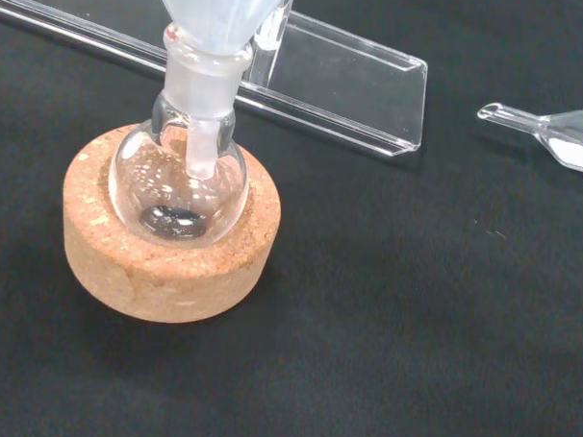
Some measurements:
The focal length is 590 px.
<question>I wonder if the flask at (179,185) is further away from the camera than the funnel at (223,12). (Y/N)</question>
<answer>Y</answer>
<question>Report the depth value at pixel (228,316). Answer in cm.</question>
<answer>about 22.2 cm</answer>
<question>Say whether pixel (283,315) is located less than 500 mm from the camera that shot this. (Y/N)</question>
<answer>Y</answer>
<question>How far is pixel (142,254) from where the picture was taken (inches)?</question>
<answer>about 7.6 in</answer>
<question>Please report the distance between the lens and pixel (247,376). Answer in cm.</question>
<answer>about 20.8 cm</answer>
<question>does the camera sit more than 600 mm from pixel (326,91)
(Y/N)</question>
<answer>N</answer>
